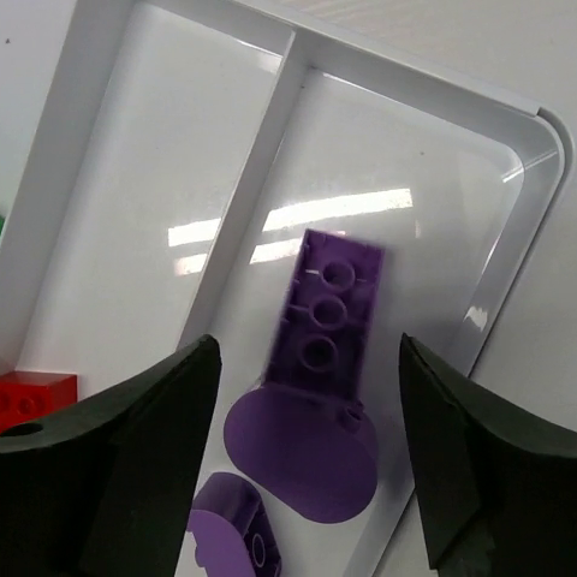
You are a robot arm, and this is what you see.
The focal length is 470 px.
If you swept your gaze across the photo from one side edge to the other, which edge, right or left, should you start from to reach the red cube at (17, 397) as late as possible?
A) left B) right
B
To set a cup down as far from the red cube at (17, 397) as possible, which side of the image should it go on, right or left?
A) left B) right
B
